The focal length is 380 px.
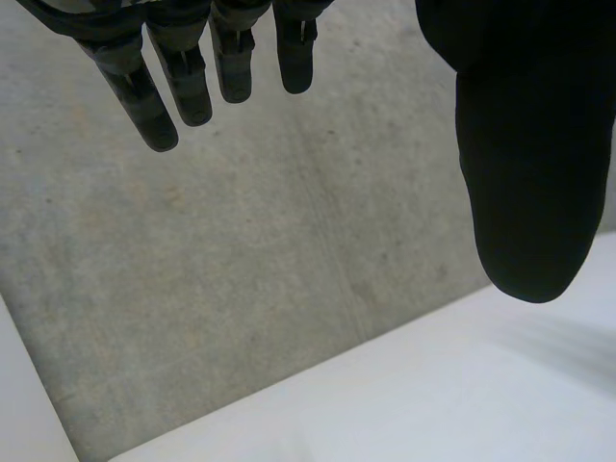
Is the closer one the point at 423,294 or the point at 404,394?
the point at 404,394

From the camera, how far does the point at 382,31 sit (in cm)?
75.6

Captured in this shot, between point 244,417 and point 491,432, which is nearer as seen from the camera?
point 491,432

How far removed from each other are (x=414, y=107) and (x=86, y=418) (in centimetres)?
86.3

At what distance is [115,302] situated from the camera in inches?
26.55

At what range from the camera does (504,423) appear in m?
0.448

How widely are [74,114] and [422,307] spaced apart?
29.80 inches

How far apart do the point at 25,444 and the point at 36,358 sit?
0.469 feet

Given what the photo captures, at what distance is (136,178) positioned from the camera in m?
0.671

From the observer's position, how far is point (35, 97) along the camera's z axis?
632 mm

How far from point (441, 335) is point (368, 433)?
255mm

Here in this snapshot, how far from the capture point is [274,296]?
2.412 feet

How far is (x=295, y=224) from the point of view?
737 mm

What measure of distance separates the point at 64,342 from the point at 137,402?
0.169m

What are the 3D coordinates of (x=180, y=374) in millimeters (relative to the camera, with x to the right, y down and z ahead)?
(-240, 264, 704)

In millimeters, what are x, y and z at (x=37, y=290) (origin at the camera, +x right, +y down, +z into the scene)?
(-470, 97, 647)

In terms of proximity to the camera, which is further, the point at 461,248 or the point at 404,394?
the point at 461,248

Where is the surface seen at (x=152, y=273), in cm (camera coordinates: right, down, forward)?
(-28.4, 7.2, 68.5)

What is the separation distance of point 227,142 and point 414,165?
0.380 meters

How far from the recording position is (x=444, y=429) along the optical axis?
18.71 inches

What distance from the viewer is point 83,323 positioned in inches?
26.17
